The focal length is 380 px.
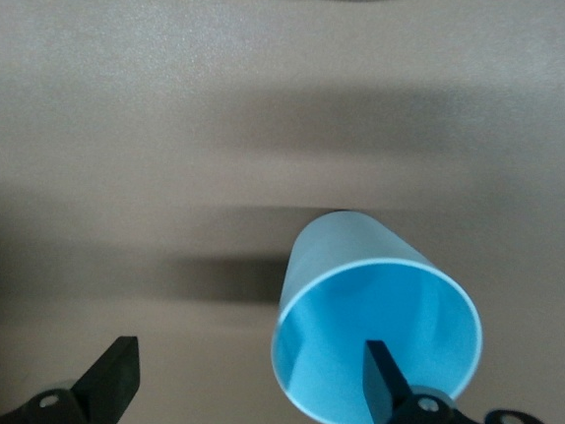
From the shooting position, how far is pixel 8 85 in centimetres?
18.4

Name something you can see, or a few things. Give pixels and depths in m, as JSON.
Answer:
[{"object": "upright blue cup", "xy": [375, 332], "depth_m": 0.198}]

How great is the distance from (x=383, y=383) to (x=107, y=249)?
0.537 feet

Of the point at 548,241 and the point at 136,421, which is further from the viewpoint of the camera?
the point at 136,421

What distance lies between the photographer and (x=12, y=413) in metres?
0.10

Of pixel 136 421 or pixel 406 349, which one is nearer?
pixel 406 349

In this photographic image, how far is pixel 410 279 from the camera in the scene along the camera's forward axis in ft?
0.65

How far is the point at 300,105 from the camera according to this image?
0.19 meters

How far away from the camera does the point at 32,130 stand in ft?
0.63

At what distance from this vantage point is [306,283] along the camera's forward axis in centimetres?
13.4

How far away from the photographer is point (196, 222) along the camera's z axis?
20.9 centimetres

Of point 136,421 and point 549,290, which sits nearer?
point 549,290

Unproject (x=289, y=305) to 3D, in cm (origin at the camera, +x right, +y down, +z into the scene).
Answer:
(0.3, 3.3, 13.4)

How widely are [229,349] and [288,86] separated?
160mm

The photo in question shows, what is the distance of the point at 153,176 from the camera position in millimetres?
200

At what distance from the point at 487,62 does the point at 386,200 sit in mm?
82

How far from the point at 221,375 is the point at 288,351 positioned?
102 millimetres

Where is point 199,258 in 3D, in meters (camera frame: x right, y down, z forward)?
(-0.047, 0.026, 0.216)
